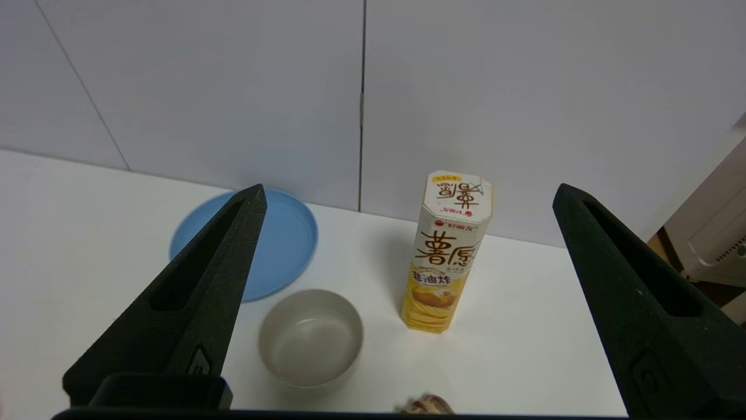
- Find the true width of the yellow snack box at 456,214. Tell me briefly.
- About 5.5 cm.
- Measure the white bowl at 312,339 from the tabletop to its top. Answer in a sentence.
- It stands 4.4 cm high.
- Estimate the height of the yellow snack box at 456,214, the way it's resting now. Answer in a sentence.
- It's 22.2 cm tall.
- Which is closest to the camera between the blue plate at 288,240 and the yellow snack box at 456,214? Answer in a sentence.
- The nearer one is the yellow snack box.
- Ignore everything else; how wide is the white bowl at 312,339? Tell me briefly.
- Best guess: 11.5 cm.
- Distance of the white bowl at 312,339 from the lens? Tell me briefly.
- Depth: 45.6 cm.
